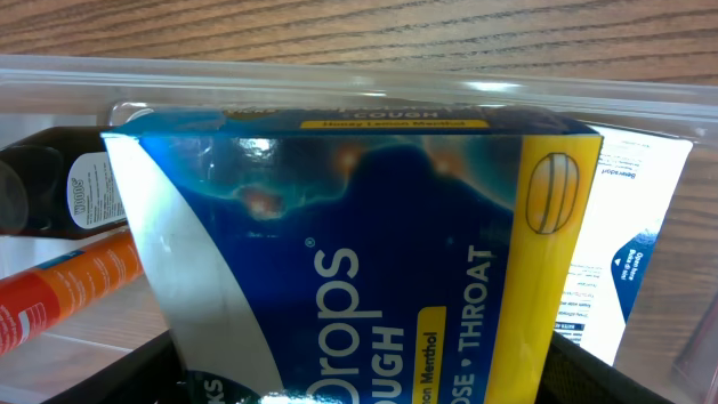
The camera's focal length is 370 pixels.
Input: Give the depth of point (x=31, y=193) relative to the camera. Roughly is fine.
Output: approximately 6 in
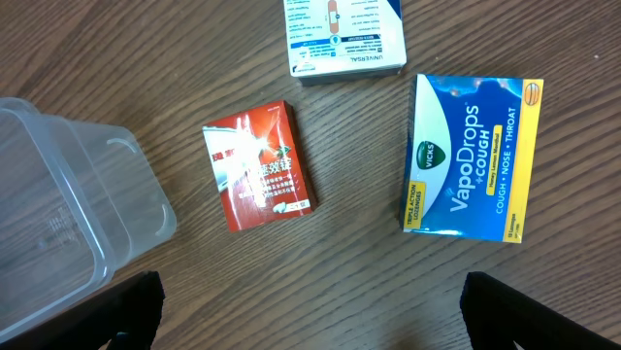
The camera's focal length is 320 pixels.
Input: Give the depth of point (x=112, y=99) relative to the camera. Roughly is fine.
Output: approximately 11 in
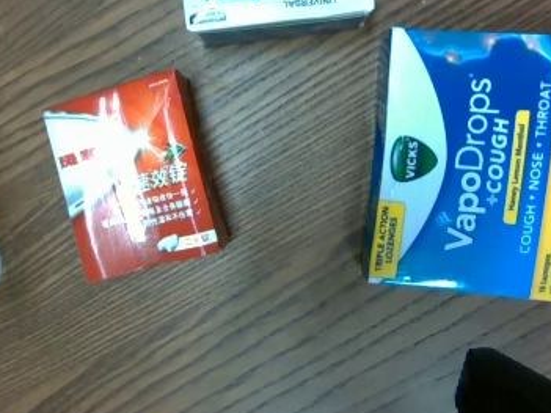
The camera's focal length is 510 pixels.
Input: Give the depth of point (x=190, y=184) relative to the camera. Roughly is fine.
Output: approximately 9 in
